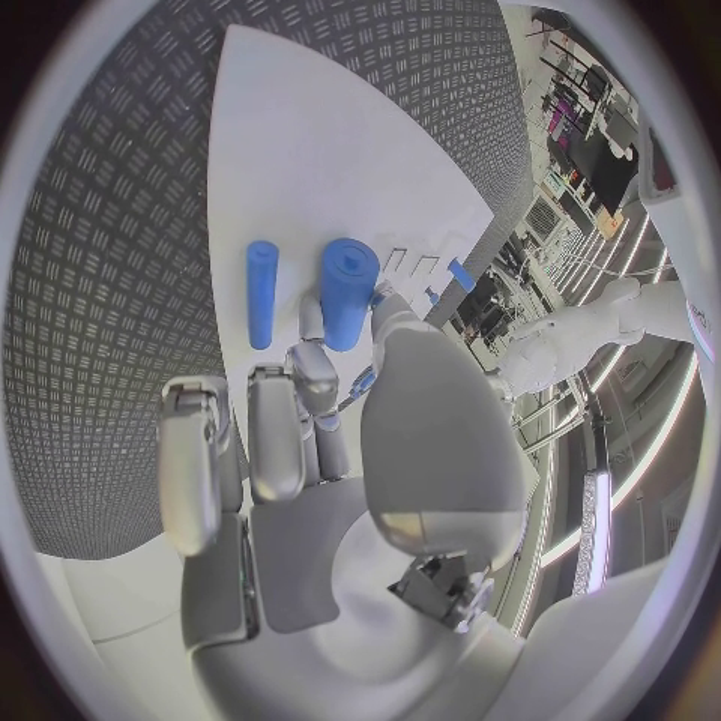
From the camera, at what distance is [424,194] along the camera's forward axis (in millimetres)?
128

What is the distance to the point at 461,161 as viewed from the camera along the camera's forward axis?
0.129 meters

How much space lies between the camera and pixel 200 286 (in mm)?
77

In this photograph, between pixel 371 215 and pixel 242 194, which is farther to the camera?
pixel 371 215

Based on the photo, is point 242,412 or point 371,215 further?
point 242,412

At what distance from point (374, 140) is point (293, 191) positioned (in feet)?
0.151

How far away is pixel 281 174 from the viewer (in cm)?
6.7

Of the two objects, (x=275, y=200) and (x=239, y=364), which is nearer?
(x=275, y=200)

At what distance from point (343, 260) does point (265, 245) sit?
4.6 cm

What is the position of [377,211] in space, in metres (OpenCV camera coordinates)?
(0.015, -0.074, 0.114)

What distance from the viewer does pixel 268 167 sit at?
0.202 feet

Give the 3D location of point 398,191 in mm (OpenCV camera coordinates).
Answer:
(29, -86, 112)

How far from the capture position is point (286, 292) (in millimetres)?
114

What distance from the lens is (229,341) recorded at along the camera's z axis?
107 mm

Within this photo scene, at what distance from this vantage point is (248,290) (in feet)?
0.267

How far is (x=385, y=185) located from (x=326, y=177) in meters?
0.042

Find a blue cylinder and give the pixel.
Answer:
(347, 290)
